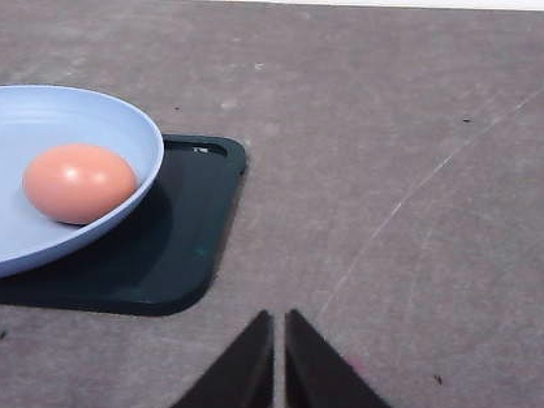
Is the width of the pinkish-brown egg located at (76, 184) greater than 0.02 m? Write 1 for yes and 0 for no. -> 1
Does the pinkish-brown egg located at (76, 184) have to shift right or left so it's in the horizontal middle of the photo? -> right
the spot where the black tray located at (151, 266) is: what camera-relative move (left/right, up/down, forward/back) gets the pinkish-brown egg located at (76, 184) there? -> right: 0.039 m, down: 0.042 m and back: 0.000 m
